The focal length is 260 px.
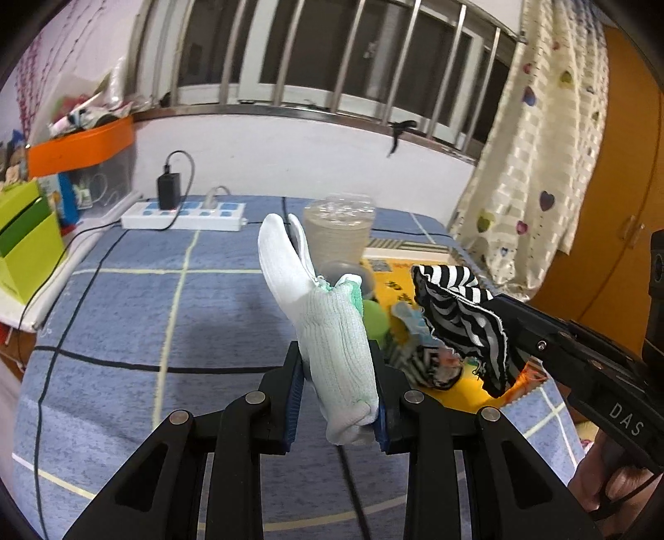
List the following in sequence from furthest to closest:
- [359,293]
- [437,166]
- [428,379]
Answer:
[437,166] > [428,379] > [359,293]

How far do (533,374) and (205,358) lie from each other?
440 mm

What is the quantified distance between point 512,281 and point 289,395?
926 millimetres

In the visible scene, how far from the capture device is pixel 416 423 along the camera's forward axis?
66 millimetres

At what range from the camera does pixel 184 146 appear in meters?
0.506

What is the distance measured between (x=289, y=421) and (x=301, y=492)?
154mm

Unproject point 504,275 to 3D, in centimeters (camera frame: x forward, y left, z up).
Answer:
(74.7, -60.4, 2.3)

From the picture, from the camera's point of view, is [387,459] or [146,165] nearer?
[387,459]

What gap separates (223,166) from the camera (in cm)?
56.6

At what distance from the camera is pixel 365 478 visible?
0.570 feet

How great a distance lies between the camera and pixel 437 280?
0.404 feet

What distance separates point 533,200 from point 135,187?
1.204 metres

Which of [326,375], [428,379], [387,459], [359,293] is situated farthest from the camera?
[428,379]

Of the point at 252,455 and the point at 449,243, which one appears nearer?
the point at 252,455

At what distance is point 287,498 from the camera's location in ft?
0.491

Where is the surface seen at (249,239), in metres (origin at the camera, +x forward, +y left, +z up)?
(0.418, 0.140, 0.072)

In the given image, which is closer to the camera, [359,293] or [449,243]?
[359,293]

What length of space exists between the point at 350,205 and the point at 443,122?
623mm

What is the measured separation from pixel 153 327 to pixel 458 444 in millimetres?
308

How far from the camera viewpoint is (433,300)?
12.8 cm

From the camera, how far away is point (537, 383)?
0.867 ft

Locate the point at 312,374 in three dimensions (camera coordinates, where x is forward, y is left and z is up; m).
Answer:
(0.088, 0.007, -0.033)

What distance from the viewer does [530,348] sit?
91mm
